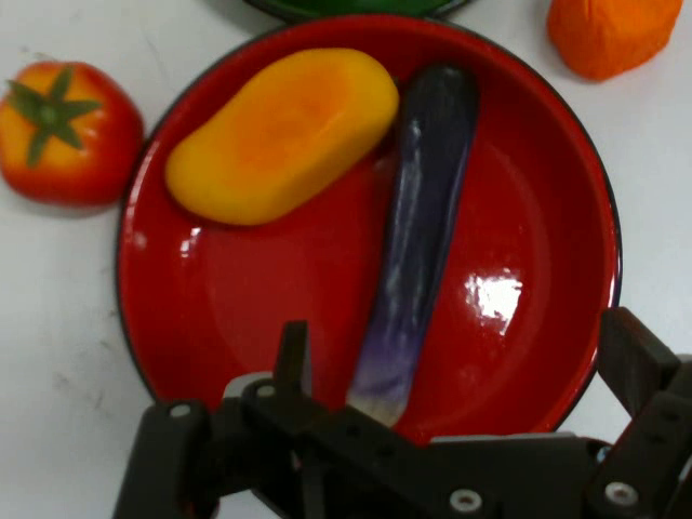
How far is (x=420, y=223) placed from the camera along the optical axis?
0.310 meters

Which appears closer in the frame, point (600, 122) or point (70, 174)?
point (70, 174)

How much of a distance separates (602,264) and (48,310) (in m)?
0.283

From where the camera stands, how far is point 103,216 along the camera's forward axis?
35.4 cm

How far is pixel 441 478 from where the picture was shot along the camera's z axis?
99 mm

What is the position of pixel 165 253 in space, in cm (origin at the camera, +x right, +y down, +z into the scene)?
(-9.3, -0.3, 33.6)

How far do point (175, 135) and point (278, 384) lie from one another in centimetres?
21.6

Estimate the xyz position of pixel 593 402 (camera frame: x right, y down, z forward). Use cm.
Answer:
(12.5, 7.3, 33.4)

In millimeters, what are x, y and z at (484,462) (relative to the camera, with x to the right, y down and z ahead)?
(24, 35, 113)

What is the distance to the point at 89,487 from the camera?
1.108 ft

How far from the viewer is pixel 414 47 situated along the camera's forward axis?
32.6cm

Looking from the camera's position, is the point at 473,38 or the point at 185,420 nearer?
the point at 185,420

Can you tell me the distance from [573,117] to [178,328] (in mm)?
221

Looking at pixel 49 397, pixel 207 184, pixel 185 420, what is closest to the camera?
pixel 185 420

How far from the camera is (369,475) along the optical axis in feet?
0.337

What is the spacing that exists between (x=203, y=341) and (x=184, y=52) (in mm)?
161

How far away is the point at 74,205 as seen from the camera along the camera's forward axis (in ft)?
1.082

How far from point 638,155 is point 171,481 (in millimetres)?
315

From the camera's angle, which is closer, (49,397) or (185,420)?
(185,420)

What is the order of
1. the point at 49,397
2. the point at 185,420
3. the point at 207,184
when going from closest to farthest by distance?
the point at 185,420
the point at 207,184
the point at 49,397

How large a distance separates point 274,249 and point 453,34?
14.1cm

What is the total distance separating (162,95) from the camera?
1.188ft

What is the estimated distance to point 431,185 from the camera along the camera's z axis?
30.8 centimetres
